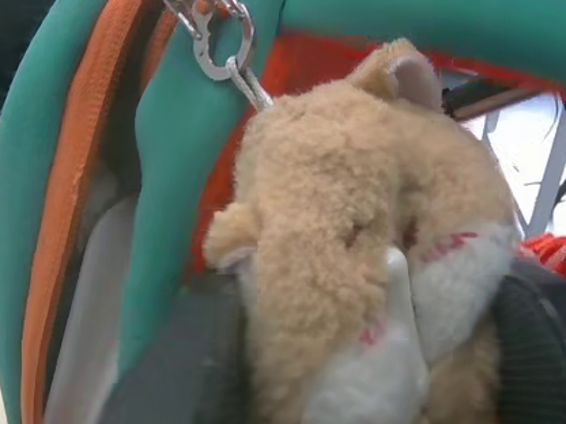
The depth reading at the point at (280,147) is 8.5cm.
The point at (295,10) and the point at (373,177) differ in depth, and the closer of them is the point at (373,177).
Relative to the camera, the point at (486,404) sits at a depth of 7.9cm.
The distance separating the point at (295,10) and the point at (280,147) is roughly 3.5cm.
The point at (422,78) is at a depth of 9.1cm.
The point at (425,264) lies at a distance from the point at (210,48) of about 5.6cm.
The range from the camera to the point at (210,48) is 10.1cm.
